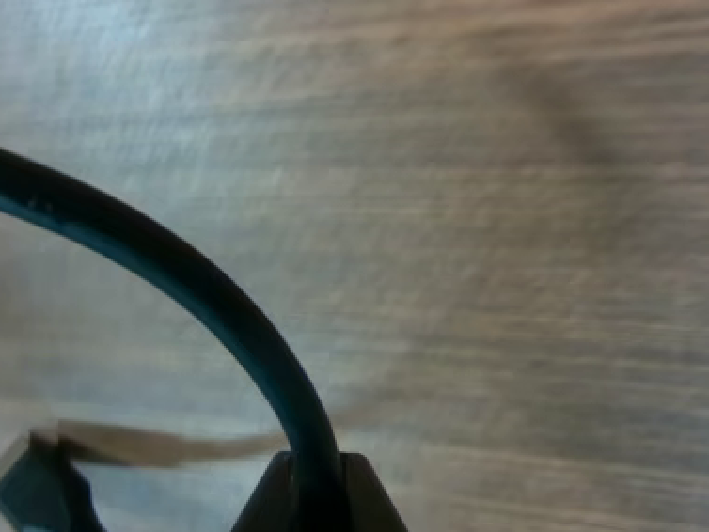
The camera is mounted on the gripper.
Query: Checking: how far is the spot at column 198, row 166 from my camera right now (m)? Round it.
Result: 0.14 m
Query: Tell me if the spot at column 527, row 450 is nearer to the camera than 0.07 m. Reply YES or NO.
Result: NO
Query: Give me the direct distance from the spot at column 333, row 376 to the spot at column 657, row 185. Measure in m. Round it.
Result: 0.08 m
